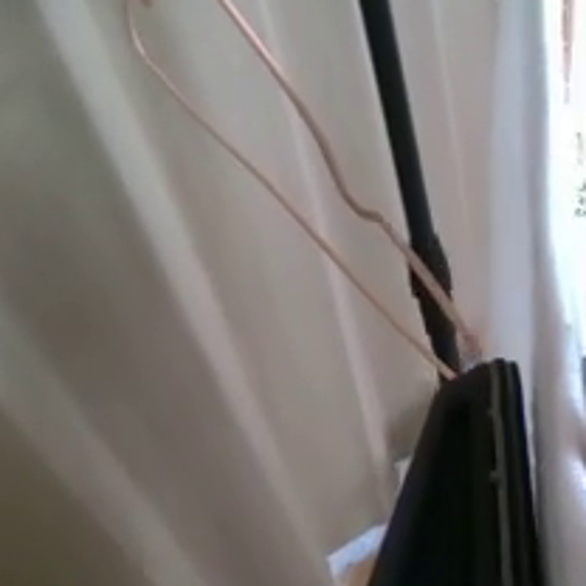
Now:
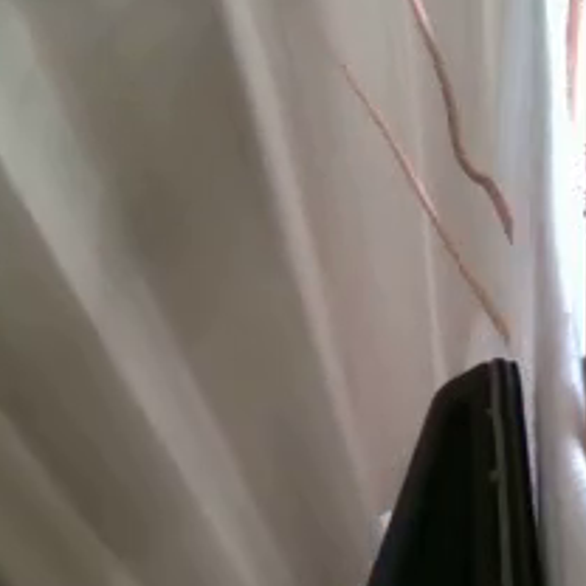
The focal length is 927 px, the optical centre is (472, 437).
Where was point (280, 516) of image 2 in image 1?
[231, 577]
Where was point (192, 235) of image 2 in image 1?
[97, 314]
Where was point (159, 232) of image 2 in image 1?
[62, 316]
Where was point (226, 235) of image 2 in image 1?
[132, 310]
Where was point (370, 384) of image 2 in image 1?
[305, 433]
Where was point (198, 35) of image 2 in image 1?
[73, 120]
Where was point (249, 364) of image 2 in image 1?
[175, 433]
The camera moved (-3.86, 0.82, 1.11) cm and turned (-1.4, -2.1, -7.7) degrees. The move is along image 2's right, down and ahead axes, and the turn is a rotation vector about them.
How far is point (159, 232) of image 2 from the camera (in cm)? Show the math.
In image 1: (62, 316)
Lens distortion: small
Corrected for the turn = (62, 316) rotated by (1.4, 2.1, 7.7) degrees = (121, 244)
Shift in x = 121 - 159 = -38 px
Pixels from centre = 121 - 472 = -351 px
Depth = (focal length · move right - pixels from centre · move ahead) / shift = (927 · (-3.86) - (-351) · 1.11) / (-38) = (-3578.22 - (-389.61)) / (-38) = -3188.61 / (-38) = 83.9 cm
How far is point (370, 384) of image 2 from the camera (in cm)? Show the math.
In image 1: (305, 433)
Lens distortion: small
Corrected for the turn = (305, 433) rotated by (1.4, 2.1, 7.7) degrees = (343, 391)
Shift in x = 343 - 370 = -27 px
Pixels from centre = 343 - 472 = -129 px
Depth = (focal length · move right - pixels from centre · move ahead) / shift = (927 · (-3.86) - (-129) · 1.11) / (-27) = (-3578.22 - (-143.19)) / (-27) = -3435.03 / (-27) = 127.2 cm
